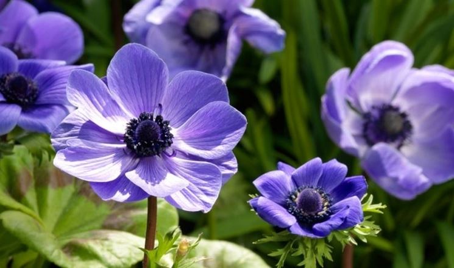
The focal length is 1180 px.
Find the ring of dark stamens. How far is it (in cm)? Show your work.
Pixel: (148, 135)
Edges: (124, 136), (172, 134)
Size in the image = √((172 - 124)² + (136 - 134)²) = 48 px
Actual size ≈ 1.6 cm
Depth = focal length · actual size / size in the image = 1180 · 1.6 / 48 = 39.3 cm
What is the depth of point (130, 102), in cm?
41.0
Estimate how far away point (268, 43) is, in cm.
58.6
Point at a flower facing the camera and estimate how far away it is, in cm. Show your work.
Pixel: (148, 132)
Edges: (64, 119), (231, 148)
Size in the image = √((231 - 64)² + (148 - 119)²) = 169 px
Actual size ≈ 5.7 cm
Depth = focal length · actual size / size in the image = 1180 · 5.7 / 169 = 39.8 cm
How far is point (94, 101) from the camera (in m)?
0.399
